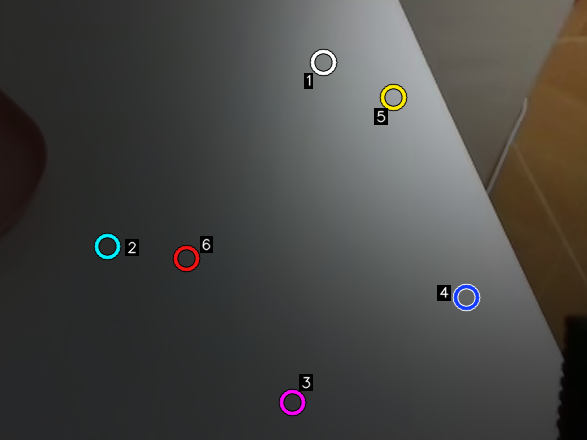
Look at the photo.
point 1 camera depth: 48.0 cm
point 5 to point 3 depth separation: 11.7 cm
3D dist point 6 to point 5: 17.5 cm
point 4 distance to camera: 39.8 cm
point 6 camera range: 38.8 cm
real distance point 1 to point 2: 19.1 cm
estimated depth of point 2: 38.4 cm
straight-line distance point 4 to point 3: 11.0 cm
